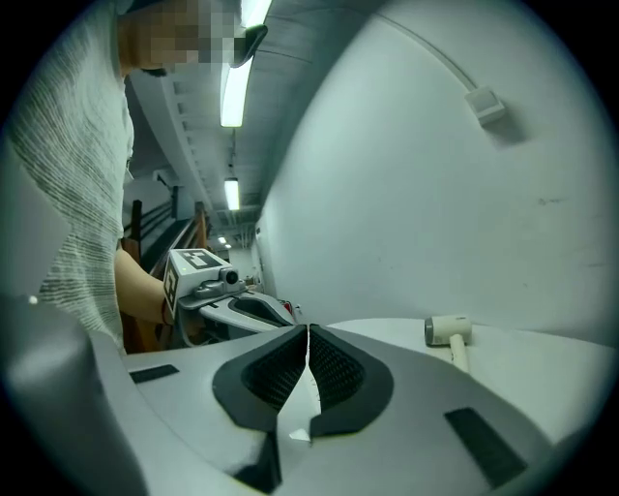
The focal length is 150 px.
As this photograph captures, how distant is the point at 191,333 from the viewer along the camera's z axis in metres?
0.128

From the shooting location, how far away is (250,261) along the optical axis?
13.724 feet

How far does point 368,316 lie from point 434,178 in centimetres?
64.0

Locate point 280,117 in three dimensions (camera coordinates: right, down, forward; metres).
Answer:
(-0.343, -1.480, 1.281)

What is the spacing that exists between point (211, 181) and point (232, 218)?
137.0 cm

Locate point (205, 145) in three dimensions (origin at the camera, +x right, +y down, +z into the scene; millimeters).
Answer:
(-1301, -1294, 1343)

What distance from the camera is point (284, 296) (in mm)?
2076

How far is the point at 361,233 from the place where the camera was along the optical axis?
65.7 cm

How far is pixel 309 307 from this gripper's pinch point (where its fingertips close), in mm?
1295

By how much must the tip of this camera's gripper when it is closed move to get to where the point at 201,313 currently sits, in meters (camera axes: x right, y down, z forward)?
(-0.104, 0.011, 0.015)

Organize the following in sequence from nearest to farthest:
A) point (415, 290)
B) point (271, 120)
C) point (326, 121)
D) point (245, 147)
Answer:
1. point (415, 290)
2. point (326, 121)
3. point (271, 120)
4. point (245, 147)

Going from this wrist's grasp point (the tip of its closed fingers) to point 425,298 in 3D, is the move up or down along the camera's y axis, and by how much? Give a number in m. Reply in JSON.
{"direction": "down", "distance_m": 0.111}

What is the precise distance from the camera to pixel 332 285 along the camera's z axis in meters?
0.934

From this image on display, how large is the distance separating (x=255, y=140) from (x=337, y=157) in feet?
4.848

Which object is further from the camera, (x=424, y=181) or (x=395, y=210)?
(x=395, y=210)

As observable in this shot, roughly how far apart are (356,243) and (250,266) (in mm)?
4053

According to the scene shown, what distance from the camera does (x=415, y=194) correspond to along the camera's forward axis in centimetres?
40.4

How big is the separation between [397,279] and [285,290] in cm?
167.0

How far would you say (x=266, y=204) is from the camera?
7.847 ft

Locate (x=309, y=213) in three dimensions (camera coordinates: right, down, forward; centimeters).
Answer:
(-0.6, -27.9, 108.7)

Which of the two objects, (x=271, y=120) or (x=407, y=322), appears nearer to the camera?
(x=407, y=322)

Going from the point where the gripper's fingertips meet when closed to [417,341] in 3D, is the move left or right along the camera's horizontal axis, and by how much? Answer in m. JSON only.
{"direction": "right", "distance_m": 0.296}

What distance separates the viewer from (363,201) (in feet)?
2.030

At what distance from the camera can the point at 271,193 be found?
2.052m

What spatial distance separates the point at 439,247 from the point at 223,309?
53.5 cm

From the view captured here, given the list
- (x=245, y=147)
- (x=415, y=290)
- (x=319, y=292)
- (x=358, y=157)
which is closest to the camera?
(x=415, y=290)

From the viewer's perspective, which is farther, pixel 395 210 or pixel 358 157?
pixel 358 157
